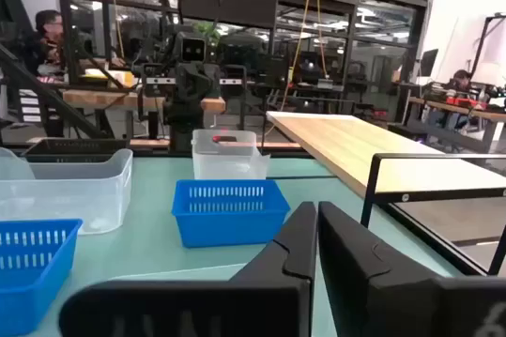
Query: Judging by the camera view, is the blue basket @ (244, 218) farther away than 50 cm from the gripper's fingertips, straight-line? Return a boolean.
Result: False
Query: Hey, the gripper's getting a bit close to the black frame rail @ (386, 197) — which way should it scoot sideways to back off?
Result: Left
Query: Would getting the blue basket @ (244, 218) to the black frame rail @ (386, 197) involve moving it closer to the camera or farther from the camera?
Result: Closer
